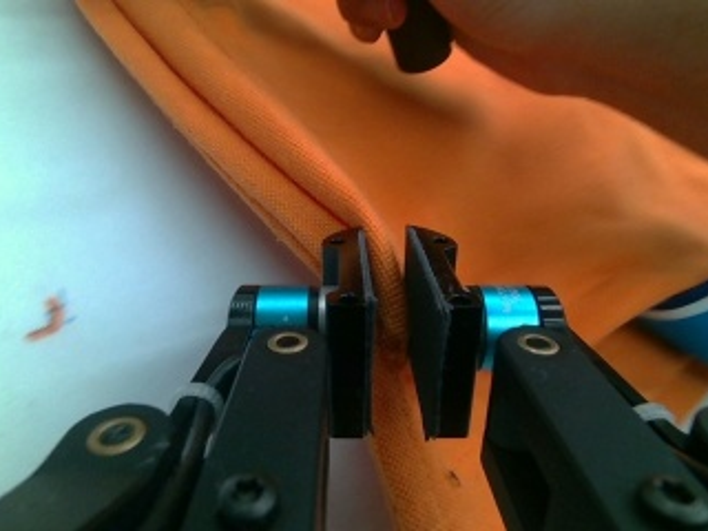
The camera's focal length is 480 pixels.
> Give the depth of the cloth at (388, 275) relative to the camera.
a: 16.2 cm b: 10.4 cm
b: 10.4 cm
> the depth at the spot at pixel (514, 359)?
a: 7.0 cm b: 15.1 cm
a: 7.0 cm
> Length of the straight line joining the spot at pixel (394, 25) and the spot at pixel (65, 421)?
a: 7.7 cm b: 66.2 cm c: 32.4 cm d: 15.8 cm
d: 15.8 cm
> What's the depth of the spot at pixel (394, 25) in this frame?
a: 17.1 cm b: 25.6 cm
a: 17.1 cm
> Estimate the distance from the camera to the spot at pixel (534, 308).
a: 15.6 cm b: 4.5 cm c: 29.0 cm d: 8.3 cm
d: 8.3 cm
